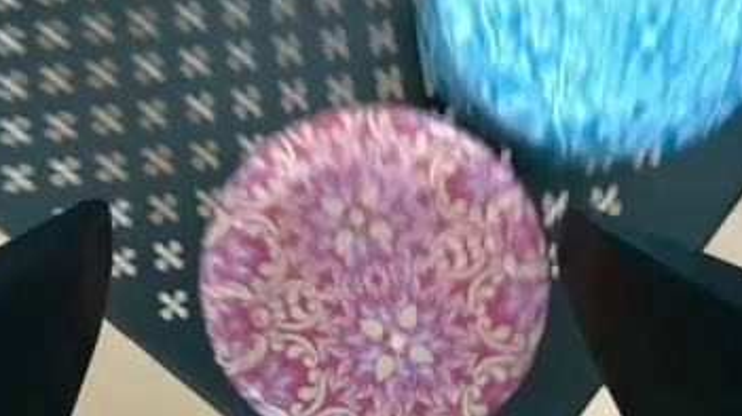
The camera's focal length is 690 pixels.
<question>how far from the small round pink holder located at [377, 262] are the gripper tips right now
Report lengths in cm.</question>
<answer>approx 1.6 cm</answer>
